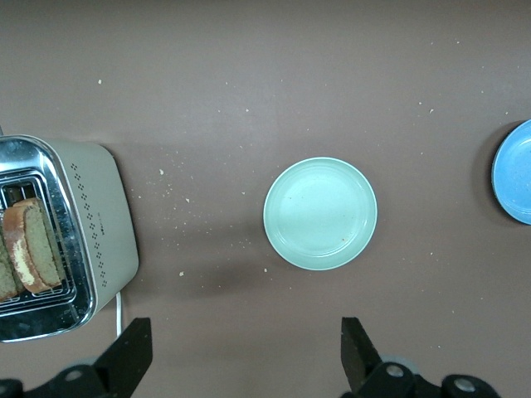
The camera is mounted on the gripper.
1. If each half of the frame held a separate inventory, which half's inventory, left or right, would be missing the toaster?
right
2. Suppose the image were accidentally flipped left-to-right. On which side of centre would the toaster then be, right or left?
right
